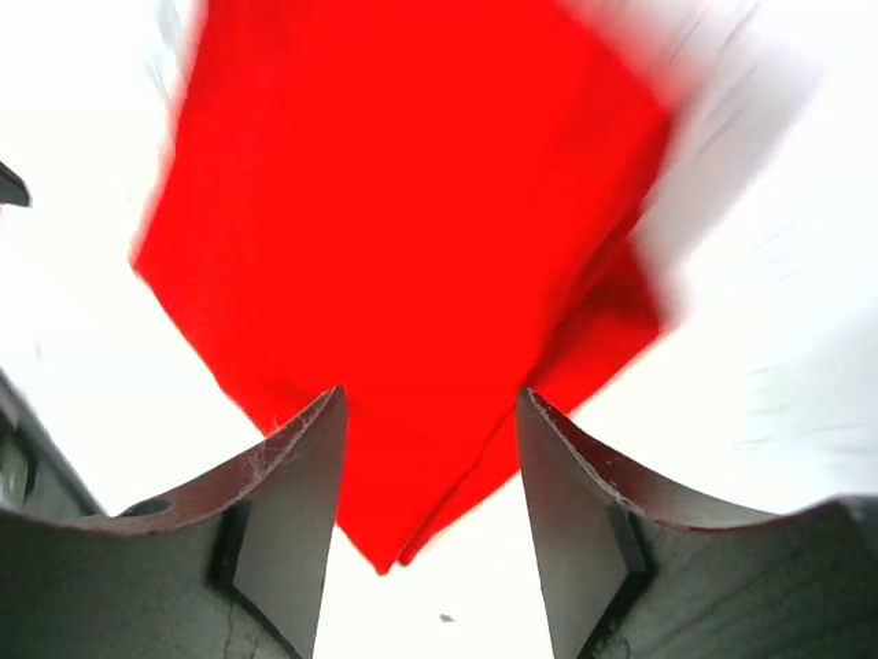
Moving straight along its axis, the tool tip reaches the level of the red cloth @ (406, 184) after 12.2 cm.
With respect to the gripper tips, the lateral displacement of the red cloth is 1.0 cm left.
